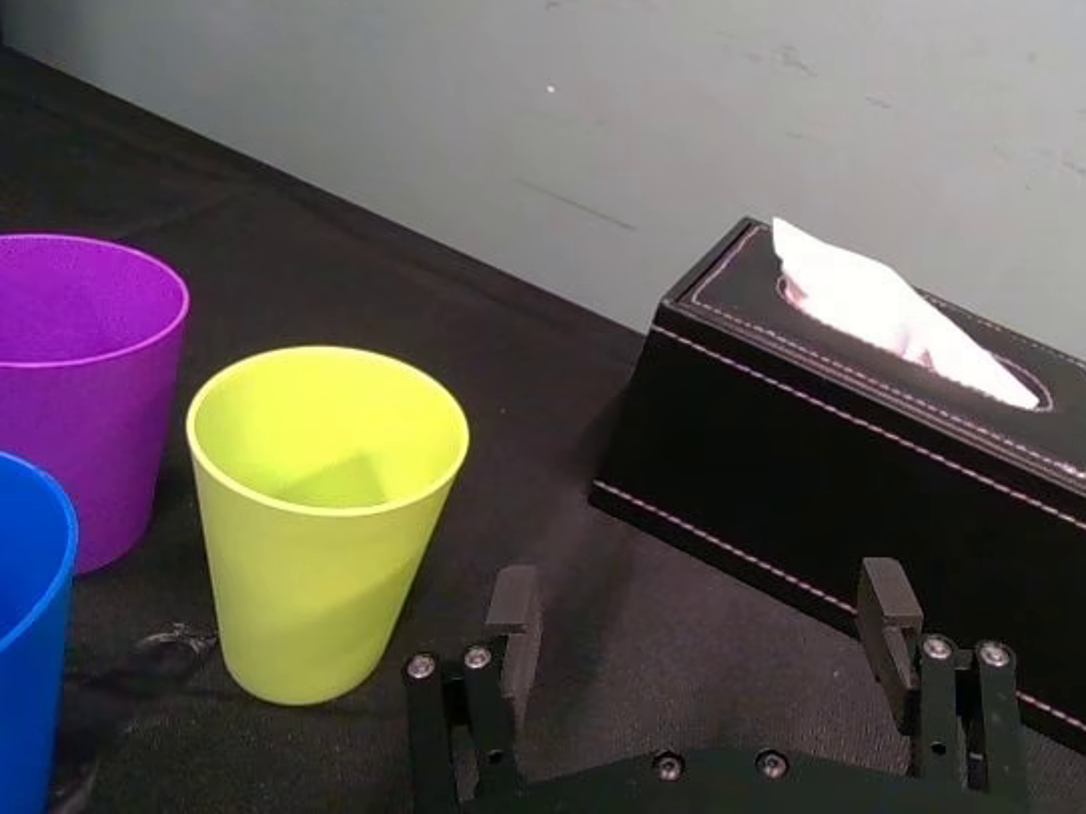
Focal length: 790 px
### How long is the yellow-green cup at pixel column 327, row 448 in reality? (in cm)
9.2 cm

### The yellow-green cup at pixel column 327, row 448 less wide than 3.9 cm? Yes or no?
no

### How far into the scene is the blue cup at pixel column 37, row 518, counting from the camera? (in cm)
15.3 cm

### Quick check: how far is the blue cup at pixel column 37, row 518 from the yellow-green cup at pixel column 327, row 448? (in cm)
7.8 cm

